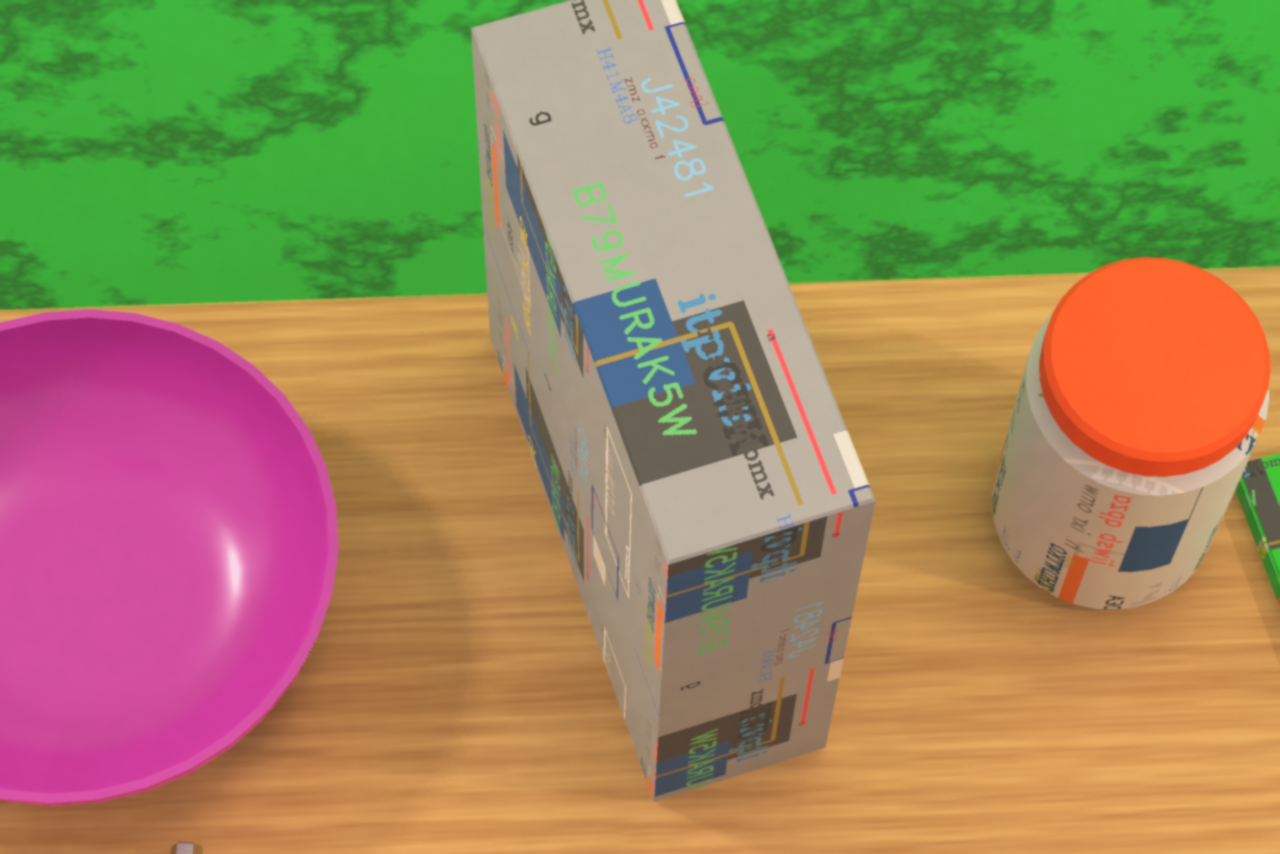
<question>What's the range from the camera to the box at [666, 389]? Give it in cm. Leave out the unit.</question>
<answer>86.1</answer>
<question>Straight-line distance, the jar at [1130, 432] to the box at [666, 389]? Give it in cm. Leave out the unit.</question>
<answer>16.2</answer>
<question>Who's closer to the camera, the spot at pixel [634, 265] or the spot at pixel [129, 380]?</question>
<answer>spot at pixel [634, 265]</answer>
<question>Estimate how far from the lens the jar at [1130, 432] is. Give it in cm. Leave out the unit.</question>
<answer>94.7</answer>
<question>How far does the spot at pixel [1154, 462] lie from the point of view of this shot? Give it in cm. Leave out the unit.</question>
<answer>94.6</answer>
